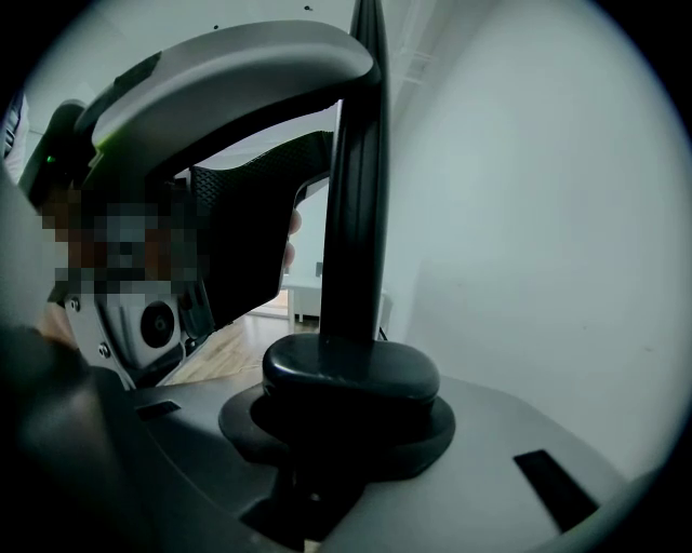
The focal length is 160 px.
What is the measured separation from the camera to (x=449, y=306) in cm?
89.2

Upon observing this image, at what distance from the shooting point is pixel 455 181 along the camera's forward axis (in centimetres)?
84.6

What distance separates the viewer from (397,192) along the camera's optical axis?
71.68 inches

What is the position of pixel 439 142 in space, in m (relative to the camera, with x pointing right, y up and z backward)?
(0.745, 1.048, -0.969)

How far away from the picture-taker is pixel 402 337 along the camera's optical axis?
148.2cm

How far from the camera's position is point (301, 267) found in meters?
2.279

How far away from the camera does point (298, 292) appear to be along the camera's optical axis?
2.256 meters

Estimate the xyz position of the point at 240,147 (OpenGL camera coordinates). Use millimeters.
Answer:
(-1555, 1892, -1809)

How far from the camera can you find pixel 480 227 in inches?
26.61

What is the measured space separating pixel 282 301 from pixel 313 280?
0.800 metres

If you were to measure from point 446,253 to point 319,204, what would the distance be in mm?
1875

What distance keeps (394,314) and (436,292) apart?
0.776m

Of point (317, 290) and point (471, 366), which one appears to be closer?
point (471, 366)

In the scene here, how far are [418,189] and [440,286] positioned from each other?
3.024 feet

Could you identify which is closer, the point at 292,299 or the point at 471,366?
the point at 471,366

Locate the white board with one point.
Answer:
(542,215)

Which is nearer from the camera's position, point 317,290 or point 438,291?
point 438,291

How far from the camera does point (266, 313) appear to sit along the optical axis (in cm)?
230.1
